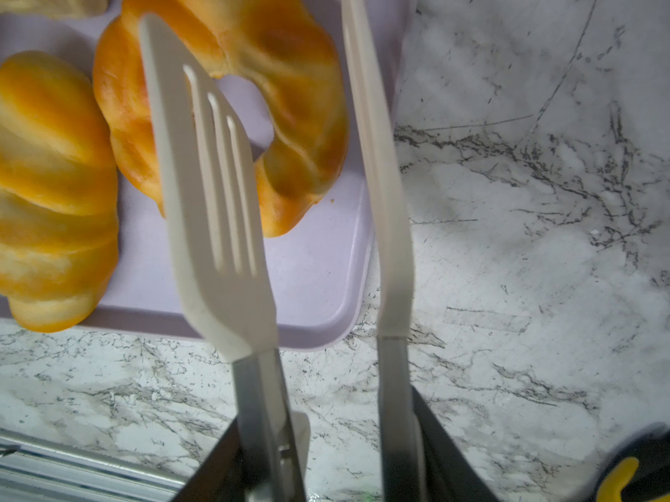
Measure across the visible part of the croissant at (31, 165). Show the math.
Actual size ≈ 12.8 cm
Edge pixels: (30, 51), (34, 330)
Size in pixels = √((34 - 30)² + (330 - 51)²) = 279 px
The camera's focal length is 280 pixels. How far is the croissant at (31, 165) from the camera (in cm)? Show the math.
Depth = focal length × actual size / size in pixels = 280 × 12.8 / 279 = 12.8 cm
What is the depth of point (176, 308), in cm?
17.9
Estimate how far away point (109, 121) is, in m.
0.121
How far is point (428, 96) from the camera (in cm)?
13.6
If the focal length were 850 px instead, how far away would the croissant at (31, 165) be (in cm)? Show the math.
Depth = focal length × actual size / size in pixels = 850 × 12.8 / 279 = 39.0 cm
